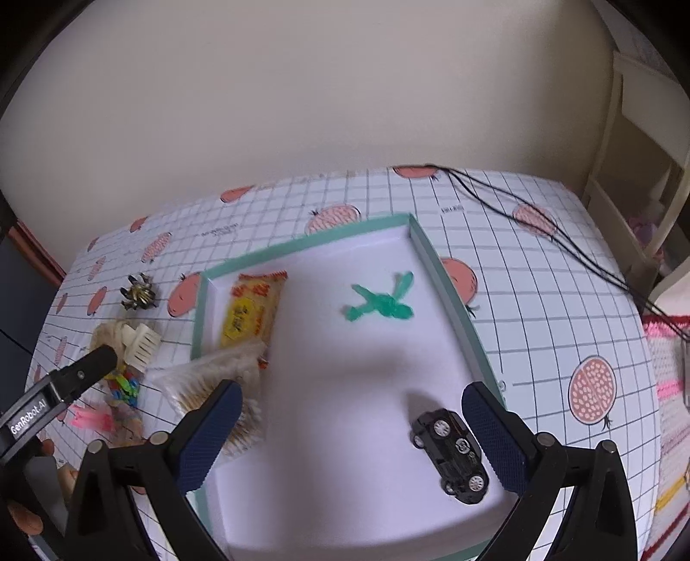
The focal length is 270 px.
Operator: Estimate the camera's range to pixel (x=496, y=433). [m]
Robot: 0.074 metres
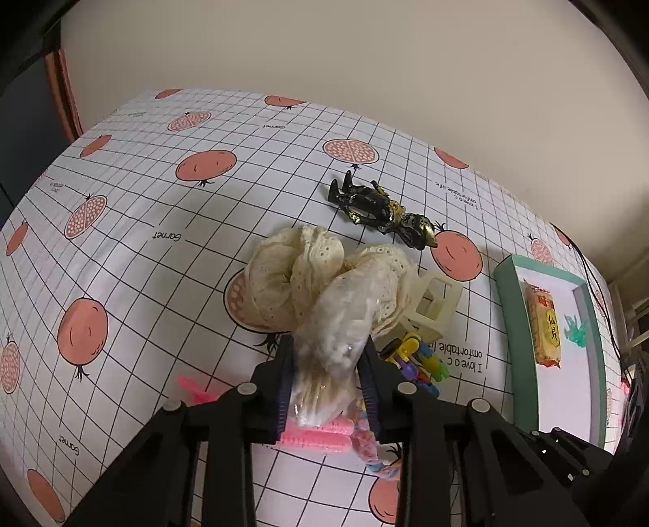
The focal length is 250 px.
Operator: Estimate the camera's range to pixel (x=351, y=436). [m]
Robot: 0.131 metres
